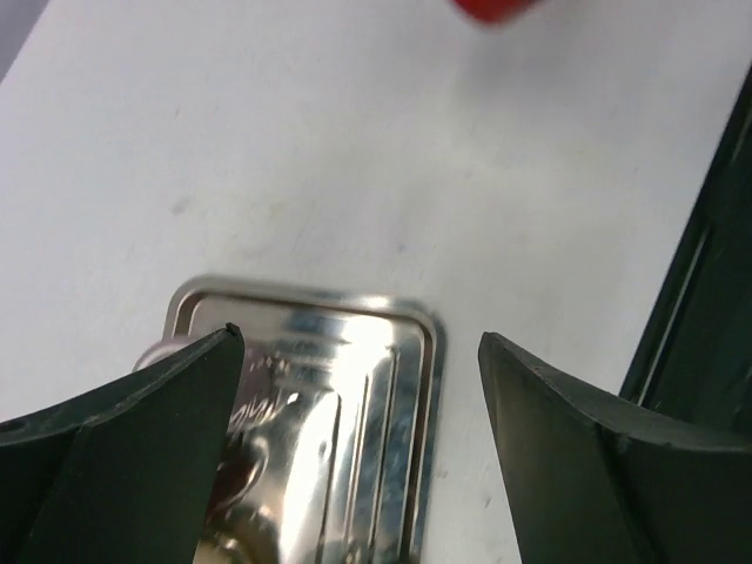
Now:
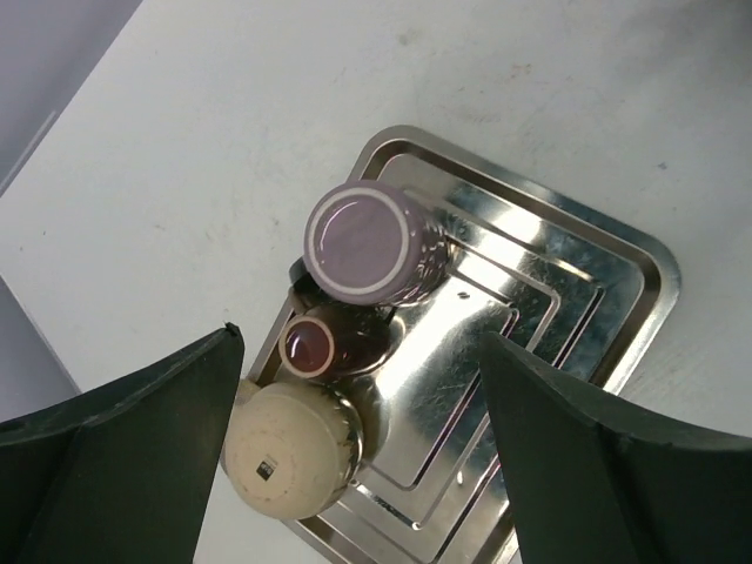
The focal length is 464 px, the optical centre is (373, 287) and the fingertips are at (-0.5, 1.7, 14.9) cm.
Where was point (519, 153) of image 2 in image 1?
[297, 270]
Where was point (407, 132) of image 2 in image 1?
[201, 281]
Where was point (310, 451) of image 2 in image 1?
out of view
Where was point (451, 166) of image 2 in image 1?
[248, 297]
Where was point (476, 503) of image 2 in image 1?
out of view
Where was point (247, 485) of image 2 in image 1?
out of view
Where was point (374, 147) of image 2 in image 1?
[177, 302]
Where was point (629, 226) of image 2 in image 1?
[396, 299]
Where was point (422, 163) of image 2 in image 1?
[224, 303]
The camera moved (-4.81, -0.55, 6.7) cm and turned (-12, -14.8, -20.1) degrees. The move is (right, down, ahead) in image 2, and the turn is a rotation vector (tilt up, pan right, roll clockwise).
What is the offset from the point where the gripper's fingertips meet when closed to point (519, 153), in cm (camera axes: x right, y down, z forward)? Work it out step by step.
Match in image 1: (297, 270)
Lens distortion: small
With the camera's turn undone = (297, 270) rotated by (12, 14.8, 20.1) degrees = (443, 168)
Shift in x = 443 - 519 = -76 px
Pixels from centre = 443 - 373 = 70 px
Depth = (focal length * move right - pixels from centre * move ahead) / shift = (464 * (-4.81) - 70 * 6.7) / (-76) = (-2231.84 - 469) / (-76) = -2700.84 / (-76) = 35.5 cm
Right of the camera = (x - centre x) * depth / focal length = (519 - 373) * 35.5 / 464 = 11.2 cm
Down from the camera = (y - centre y) * depth / focal length = (153 - 287) * 35.5 / 464 = -10.3 cm
Offset = (right, down, depth) - fingertips = (11.2, -10.3, 35.5) - (-0.5, 1.7, 14.9) = (11.7, -12.0, 20.6) cm
Between the fingers? no
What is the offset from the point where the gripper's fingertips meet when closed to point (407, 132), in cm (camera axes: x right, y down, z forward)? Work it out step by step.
Match in image 1: (201, 281)
Lens distortion: small
With the camera's turn undone = (201, 281) rotated by (12, 14.8, 20.1) degrees = (351, 149)
Shift in x = 351 - 407 = -56 px
Pixels from centre = 351 - 373 = -22 px
Depth = (focal length * move right - pixels from centre * move ahead) / shift = (464 * (-4.81) - (-22) * 6.7) / (-56) = (-2231.84 - (-147.4)) / (-56) = -2084.44 / (-56) = 37.2 cm
Right of the camera = (x - centre x) * depth / focal length = (407 - 373) * 37.2 / 464 = 2.7 cm
Down from the camera = (y - centre y) * depth / focal length = (132 - 287) * 37.2 / 464 = -12.4 cm
Offset = (right, down, depth) - fingertips = (2.7, -12.4, 37.2) - (-0.5, 1.7, 14.9) = (3.2, -14.1, 22.3) cm
Between the fingers? no
